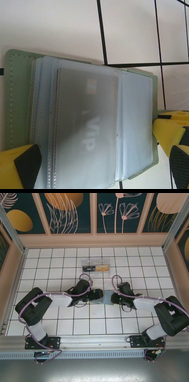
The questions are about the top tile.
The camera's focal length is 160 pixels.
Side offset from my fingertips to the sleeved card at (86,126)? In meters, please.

Probably 0.014 meters to the left.

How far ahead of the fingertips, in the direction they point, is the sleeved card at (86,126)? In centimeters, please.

Still 2.3 centimeters.

